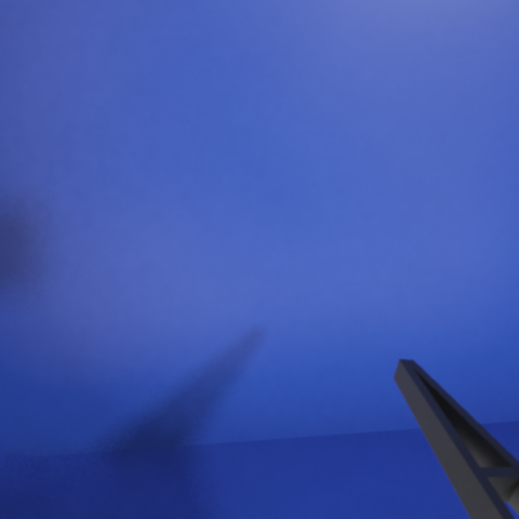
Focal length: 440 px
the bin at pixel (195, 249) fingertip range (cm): 5.1
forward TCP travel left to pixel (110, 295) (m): 0.052
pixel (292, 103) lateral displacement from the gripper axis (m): right 0.030
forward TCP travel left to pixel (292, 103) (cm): 5.1
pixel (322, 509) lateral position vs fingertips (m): right 0.048
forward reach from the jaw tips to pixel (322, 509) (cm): 1.6
